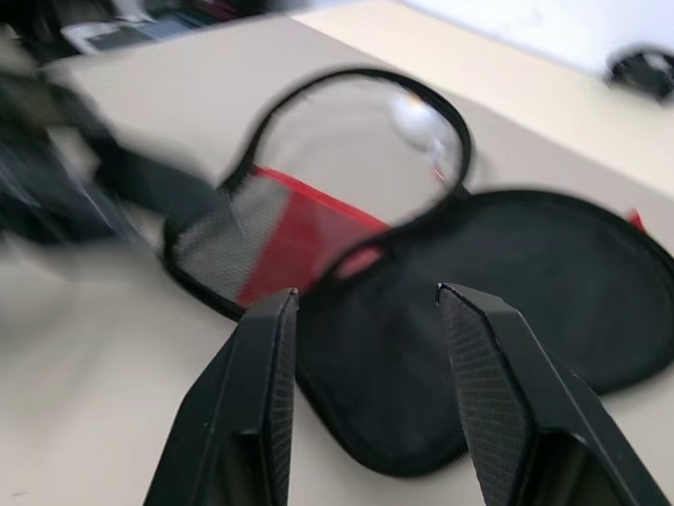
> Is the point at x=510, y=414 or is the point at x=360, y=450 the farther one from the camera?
the point at x=360, y=450
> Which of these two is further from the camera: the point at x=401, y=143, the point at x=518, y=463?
the point at x=401, y=143
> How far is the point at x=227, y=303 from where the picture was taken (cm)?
approx. 27.4 centimeters
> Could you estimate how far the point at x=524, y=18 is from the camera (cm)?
approx. 66.7 centimeters
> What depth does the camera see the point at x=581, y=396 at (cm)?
approx. 6.4 centimeters
